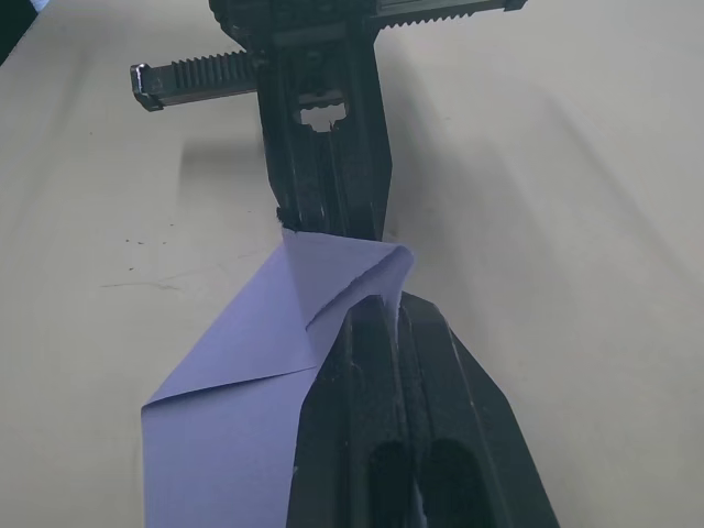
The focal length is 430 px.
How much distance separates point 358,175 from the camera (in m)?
0.11

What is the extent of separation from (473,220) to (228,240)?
84 millimetres

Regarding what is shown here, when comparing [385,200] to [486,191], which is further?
[486,191]

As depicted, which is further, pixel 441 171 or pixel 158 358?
pixel 441 171

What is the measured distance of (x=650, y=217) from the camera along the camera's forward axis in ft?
0.51

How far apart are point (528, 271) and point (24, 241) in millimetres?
162

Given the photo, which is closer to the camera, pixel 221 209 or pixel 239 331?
pixel 239 331

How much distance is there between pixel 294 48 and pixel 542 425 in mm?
120

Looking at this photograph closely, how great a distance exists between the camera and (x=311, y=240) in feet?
0.38

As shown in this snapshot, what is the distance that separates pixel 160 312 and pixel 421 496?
9.4cm

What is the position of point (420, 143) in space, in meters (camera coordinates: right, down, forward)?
(0.028, -0.047, 0.173)

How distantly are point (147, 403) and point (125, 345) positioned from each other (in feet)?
0.07

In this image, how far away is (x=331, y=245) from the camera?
113mm

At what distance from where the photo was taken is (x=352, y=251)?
11.1 centimetres

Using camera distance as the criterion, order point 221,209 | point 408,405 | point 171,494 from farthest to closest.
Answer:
point 221,209 → point 171,494 → point 408,405

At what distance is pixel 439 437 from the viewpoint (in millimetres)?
59

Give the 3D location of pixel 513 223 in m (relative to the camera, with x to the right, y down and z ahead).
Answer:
(0.056, -0.013, 0.150)

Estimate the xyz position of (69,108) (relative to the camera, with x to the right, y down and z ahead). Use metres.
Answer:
(-0.112, -0.061, 0.169)

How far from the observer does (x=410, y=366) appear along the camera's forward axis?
0.07 m

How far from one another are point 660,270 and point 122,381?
0.552ft

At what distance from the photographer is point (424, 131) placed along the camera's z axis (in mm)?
178

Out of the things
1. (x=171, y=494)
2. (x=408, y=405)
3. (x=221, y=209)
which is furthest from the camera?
(x=221, y=209)

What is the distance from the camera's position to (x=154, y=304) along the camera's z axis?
0.13 metres
